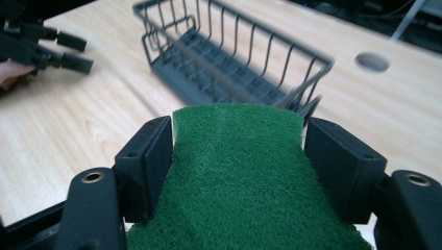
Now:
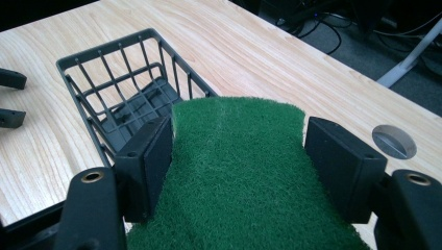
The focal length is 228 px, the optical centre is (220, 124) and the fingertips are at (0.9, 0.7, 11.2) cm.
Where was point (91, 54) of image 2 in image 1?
[152, 2]
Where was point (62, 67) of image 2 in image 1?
[136, 10]
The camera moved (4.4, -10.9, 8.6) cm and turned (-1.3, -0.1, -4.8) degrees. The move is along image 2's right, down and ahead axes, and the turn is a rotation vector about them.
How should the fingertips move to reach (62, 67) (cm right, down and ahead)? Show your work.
Same point in image 1: (136, 10)
Lens distortion: small
With the camera's turn undone = (136, 10) rotated by (1.3, 0.1, 4.8) degrees = (146, -3)
Parallax in x = 146 - 62 = 84 px
Pixels from centre = 146 - 220 = -74 px
Depth = (focal length * move right - pixels from centre * move ahead) / parallax = (228 * 4.4 - (-74) * 8.6) / 84 = (1003.2 - (-636.4)) / 84 = 1639.6 / 84 = 19.5 cm
Right of the camera ~ -13.8 cm
Down from the camera ~ -5.0 cm
Offset = (right, down, depth) - fingertips = (-13.8, -5.0, 19.5) - (0.9, 0.7, 11.2) = (-14.7, -5.7, 8.3) cm
Is that point where the fingertips would close? no
